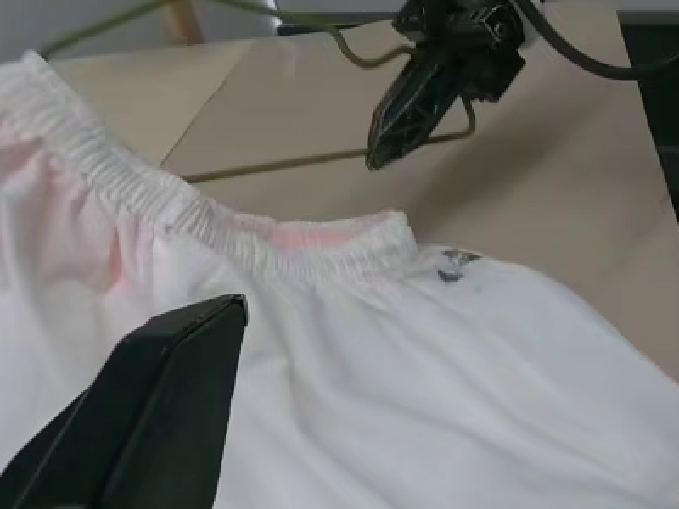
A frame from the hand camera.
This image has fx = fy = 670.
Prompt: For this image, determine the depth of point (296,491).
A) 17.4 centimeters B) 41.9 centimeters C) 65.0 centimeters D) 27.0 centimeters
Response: D)

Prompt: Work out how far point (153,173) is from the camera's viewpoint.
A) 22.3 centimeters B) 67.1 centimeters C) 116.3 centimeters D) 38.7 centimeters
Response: D)

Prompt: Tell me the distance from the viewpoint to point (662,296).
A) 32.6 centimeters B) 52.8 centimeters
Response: A)

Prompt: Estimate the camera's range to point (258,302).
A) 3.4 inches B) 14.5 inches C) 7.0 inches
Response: B)

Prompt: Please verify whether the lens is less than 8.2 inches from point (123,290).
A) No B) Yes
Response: A)

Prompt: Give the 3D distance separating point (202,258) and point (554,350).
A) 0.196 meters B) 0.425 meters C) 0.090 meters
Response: A)

